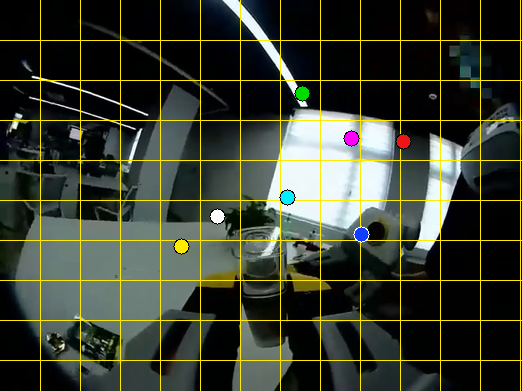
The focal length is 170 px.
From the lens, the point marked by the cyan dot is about 9 ft away.
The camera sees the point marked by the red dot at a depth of 6 ft.
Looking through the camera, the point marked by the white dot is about 10 ft away.
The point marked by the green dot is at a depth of 7 ft.
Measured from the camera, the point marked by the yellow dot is 3 ft away.
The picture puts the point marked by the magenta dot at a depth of 8 ft.
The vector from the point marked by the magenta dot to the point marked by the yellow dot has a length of 8 ft.
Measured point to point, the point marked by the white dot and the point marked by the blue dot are 10 ft apart.
